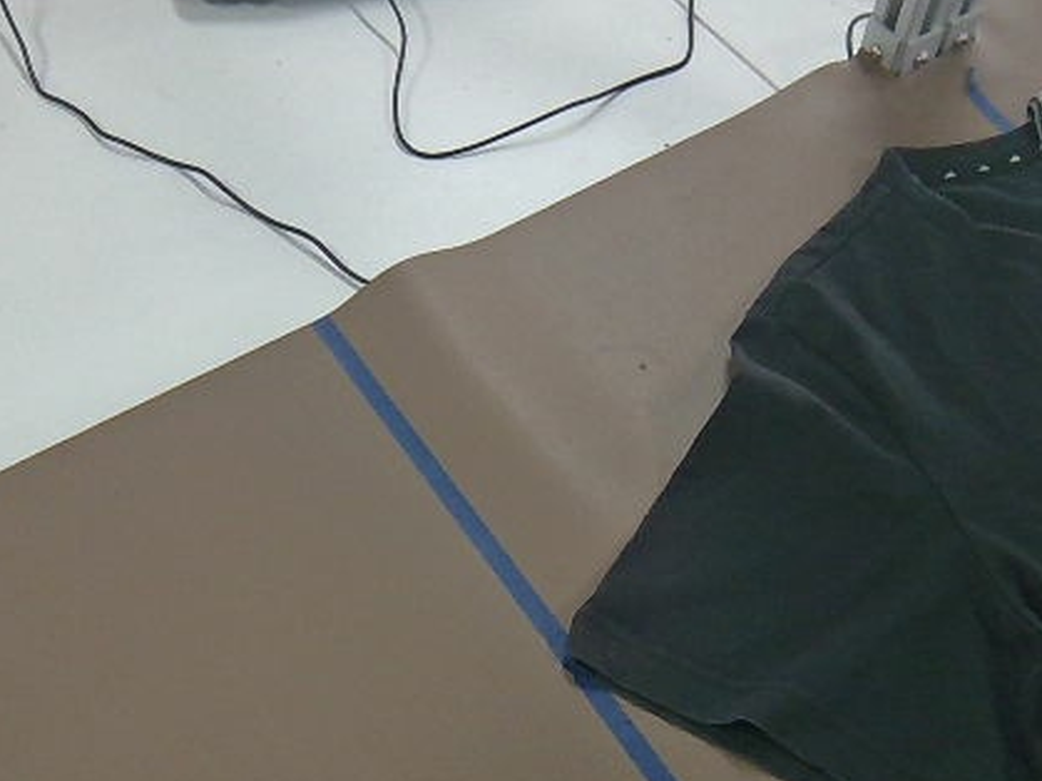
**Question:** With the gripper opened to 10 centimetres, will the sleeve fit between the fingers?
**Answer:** No

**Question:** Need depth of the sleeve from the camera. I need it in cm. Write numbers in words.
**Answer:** Fifty-one centimetres

